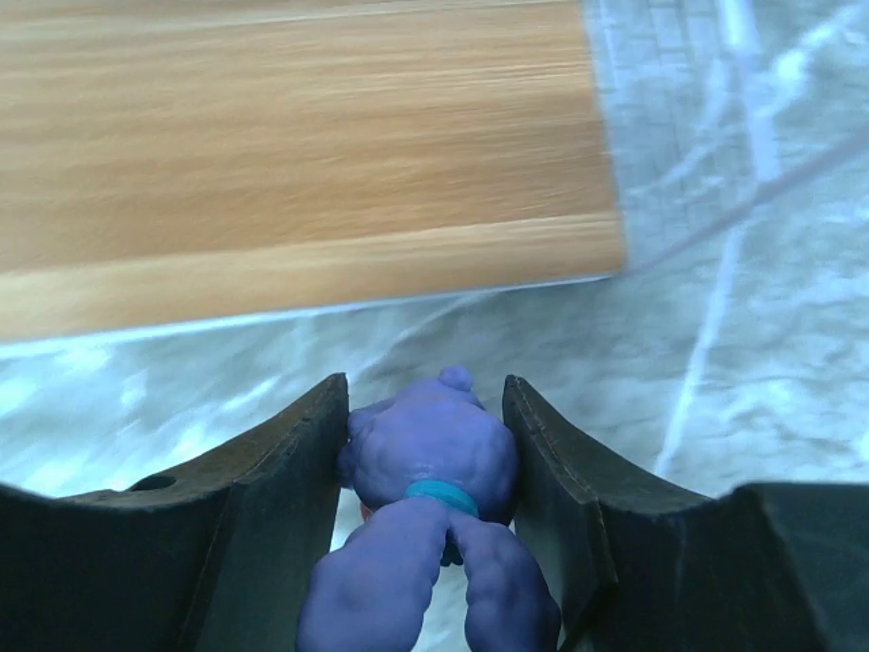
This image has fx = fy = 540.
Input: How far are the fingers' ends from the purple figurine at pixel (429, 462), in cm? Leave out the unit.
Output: 4.4
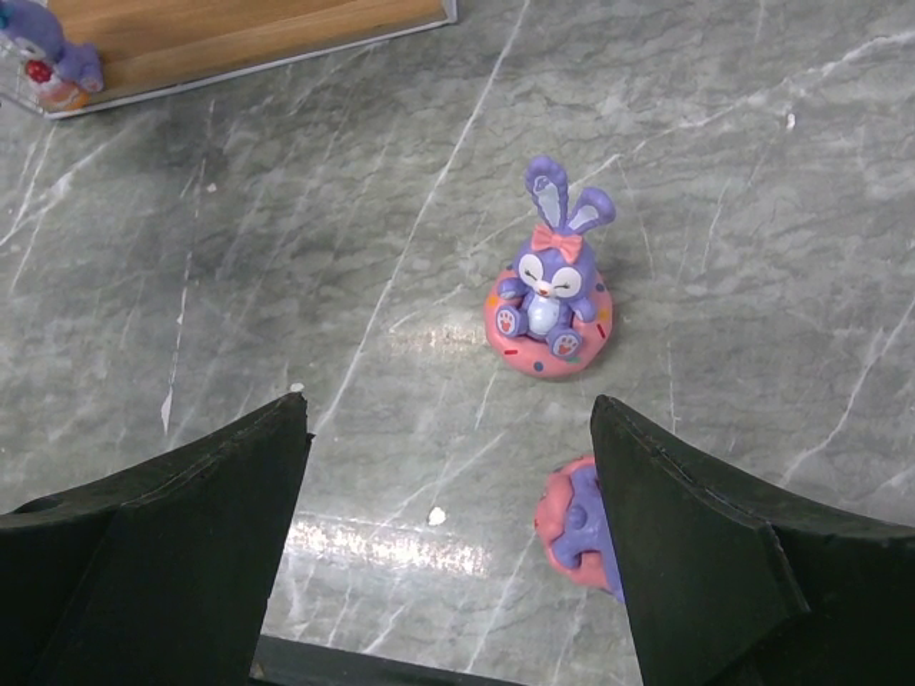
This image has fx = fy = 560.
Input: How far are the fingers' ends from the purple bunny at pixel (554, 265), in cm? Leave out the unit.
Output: 11.3
